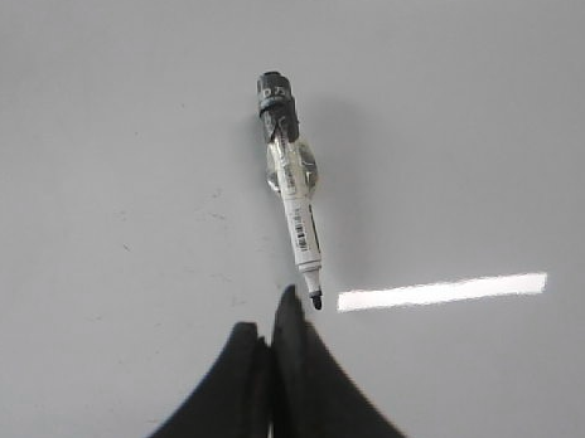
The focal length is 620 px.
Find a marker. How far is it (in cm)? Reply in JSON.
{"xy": [299, 208], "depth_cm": 34.2}
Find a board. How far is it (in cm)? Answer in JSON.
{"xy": [59, 139], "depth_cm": 37.4}
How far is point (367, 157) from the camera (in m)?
0.37
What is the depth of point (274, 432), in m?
0.10
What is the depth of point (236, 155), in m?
0.37
